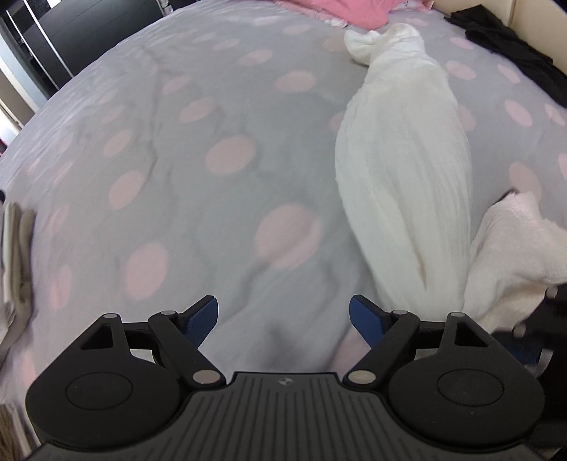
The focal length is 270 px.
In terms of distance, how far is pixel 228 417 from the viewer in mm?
46

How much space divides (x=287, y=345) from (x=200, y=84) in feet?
1.576

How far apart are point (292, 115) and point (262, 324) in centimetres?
27.9

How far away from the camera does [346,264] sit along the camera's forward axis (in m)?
0.242

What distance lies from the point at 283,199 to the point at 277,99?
0.631 feet

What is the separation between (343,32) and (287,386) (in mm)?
687

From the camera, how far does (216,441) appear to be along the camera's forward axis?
3.9 cm

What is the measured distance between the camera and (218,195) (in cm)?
30.2

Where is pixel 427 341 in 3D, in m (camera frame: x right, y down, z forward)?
(0.055, 0.041, 0.086)

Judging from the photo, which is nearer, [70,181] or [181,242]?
[181,242]

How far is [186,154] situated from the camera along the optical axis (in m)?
0.346

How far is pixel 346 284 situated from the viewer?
0.232 m

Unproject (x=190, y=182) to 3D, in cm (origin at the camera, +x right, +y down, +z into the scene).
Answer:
(-12.2, -6.7, 31.9)

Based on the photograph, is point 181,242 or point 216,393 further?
point 181,242

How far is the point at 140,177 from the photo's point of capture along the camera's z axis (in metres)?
0.343

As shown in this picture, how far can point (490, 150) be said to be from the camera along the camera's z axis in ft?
0.920
